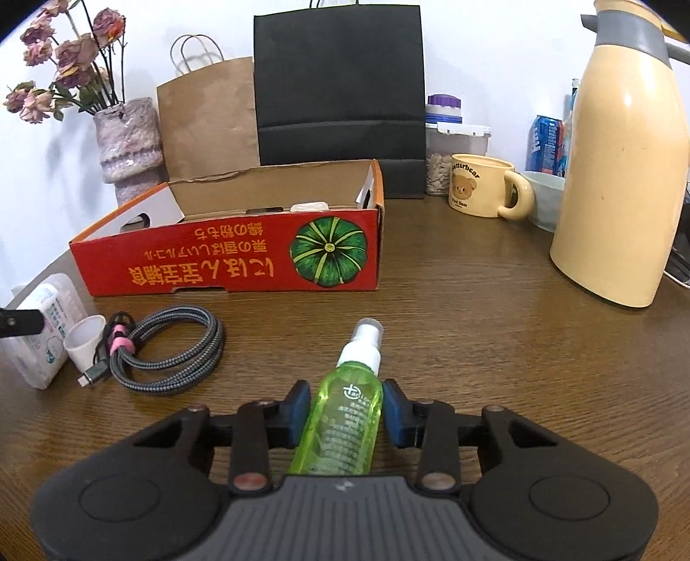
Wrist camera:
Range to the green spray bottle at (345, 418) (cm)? Around 11.4cm.
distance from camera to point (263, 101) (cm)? 39.4cm or so.
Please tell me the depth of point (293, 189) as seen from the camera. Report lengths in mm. Estimated at 429mm.
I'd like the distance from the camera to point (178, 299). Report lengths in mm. The camera is 266mm from point (178, 299).
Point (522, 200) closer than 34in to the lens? yes
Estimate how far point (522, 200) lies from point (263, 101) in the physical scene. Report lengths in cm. Around 39.3cm.
